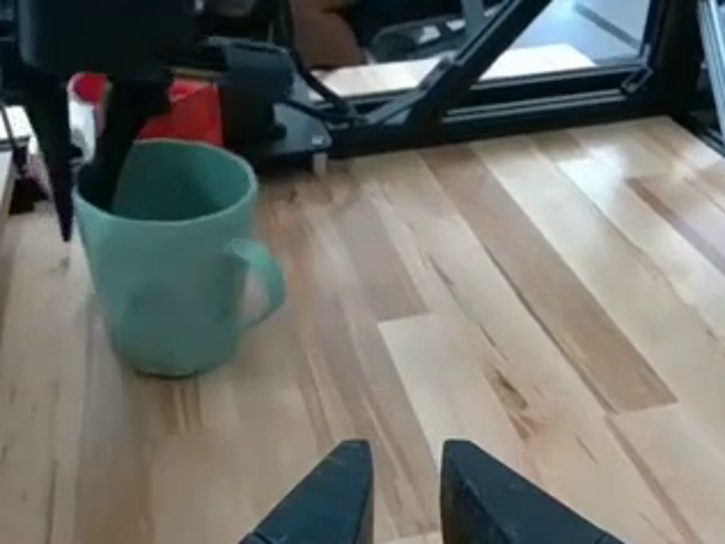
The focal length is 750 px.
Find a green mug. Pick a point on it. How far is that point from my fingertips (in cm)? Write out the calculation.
Where the fingertips would meet: at (416, 476), depth ≈ 11.0 cm
Green mug: at (175, 258), depth ≈ 34.8 cm
Forward = object depth - fingertip depth = 34.8 - 11.0 = 23.8 cm
Right of the fingertips ≈ -9.0 cm
Down from the fingertips ≈ -6.0 cm
Distance = √(forward² + right² + down²) = √(23.8² + (-9.0)² + (-6.0)²) = 26.1 cm
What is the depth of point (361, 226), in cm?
50.8
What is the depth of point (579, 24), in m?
3.23
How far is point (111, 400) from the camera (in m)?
0.39
